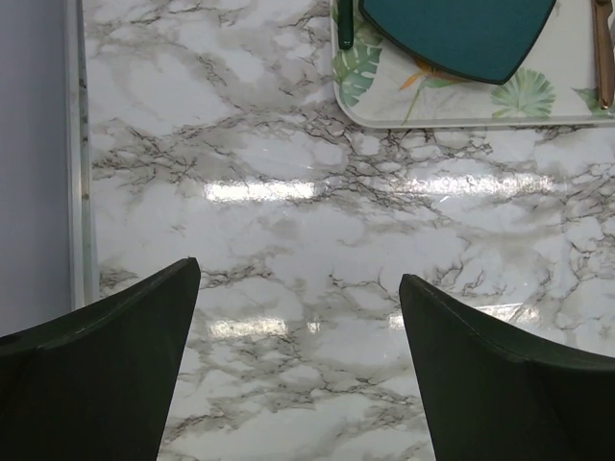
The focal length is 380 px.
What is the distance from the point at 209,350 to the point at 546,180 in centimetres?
41.6

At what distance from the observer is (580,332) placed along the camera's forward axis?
1.399 ft

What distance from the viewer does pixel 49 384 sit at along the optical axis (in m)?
0.069

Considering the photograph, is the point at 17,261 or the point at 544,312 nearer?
the point at 17,261

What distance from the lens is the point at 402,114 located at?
0.398 meters

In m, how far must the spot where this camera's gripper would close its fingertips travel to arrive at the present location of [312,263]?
0.257

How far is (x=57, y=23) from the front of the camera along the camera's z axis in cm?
39.2

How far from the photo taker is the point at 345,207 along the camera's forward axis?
404 mm

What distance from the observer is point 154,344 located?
113 millimetres

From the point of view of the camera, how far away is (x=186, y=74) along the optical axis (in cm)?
38.8

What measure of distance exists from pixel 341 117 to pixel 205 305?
0.813 feet

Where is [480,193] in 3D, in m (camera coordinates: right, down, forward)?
(0.188, -0.046, 0.411)

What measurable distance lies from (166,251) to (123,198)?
0.071 metres

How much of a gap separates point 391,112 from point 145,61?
261 mm

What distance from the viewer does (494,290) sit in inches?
16.47

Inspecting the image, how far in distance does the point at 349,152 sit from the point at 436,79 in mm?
120

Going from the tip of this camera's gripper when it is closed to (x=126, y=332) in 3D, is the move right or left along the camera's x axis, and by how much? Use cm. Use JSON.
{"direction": "left", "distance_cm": 4.1}

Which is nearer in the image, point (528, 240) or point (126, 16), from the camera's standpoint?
point (126, 16)

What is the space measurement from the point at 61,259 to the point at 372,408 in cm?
37.6

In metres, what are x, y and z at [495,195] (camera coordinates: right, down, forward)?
(0.204, -0.044, 0.412)

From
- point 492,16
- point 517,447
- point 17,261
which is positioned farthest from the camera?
point 492,16

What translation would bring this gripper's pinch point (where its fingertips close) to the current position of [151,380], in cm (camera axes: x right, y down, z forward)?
(-4.1, 2.5, -3.8)

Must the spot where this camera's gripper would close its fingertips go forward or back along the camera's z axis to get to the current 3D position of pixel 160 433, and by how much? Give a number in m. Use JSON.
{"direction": "back", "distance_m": 0.029}

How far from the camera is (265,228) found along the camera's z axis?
40.1cm

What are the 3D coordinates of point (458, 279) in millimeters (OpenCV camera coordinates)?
(165, 50, 415)

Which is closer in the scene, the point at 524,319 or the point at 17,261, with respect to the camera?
the point at 17,261

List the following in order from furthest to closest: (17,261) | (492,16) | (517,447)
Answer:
(492,16), (17,261), (517,447)
